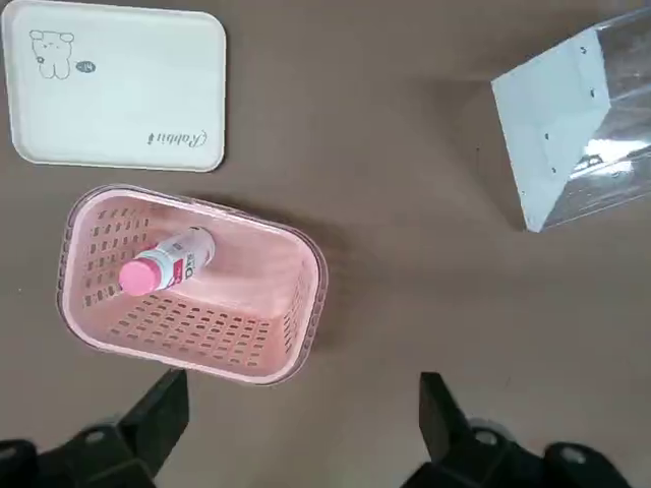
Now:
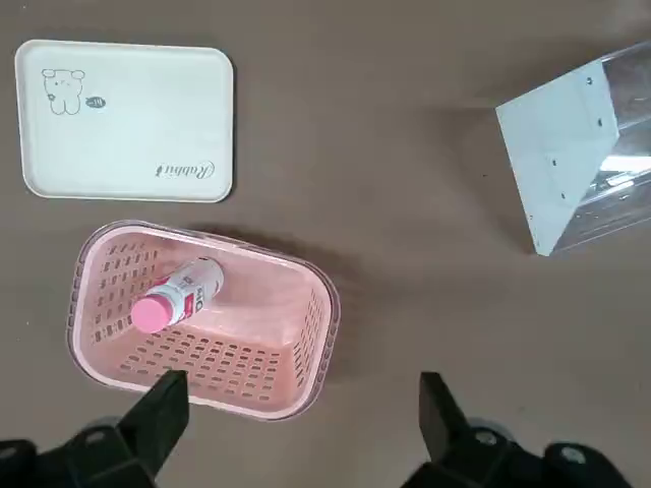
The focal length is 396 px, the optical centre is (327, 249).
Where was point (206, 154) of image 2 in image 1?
[198, 121]
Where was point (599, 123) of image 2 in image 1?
[591, 94]
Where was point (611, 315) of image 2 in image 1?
[599, 293]
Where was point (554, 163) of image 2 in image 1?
[547, 136]
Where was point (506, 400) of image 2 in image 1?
[492, 373]
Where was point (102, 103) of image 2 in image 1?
[92, 67]
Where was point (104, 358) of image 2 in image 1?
[94, 322]
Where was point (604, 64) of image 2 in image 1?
[599, 33]
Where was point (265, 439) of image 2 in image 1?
[255, 407]
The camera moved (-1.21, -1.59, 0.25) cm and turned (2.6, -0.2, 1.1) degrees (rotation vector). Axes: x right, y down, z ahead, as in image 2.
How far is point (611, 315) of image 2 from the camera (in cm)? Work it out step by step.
Match in image 1: (599, 293)
Lens distortion: small
Without the rotation = (599, 293) rotated by (-2.6, 0.2, -1.1) degrees = (604, 306)
Parallax in y = 306 - 315 = -9 px, too small to triangulate
Estimated depth ≈ 64.0 cm
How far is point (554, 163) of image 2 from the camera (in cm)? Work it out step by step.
Match in image 1: (547, 136)
Lens distortion: small
Without the rotation = (547, 136) rotated by (-2.6, 0.2, -1.1) degrees = (544, 151)
Parallax in y = 151 - 163 = -12 px
Pixels from centre = 151 - 249 = -98 px
Depth = (focal length * move down - pixels from centre * move ahead) / parallax = (396 * (-1.59) - (-98) * 0.25) / (-12) = (-629.64 - (-24.5)) / (-12) = -605.14 / (-12) = 50.4 cm
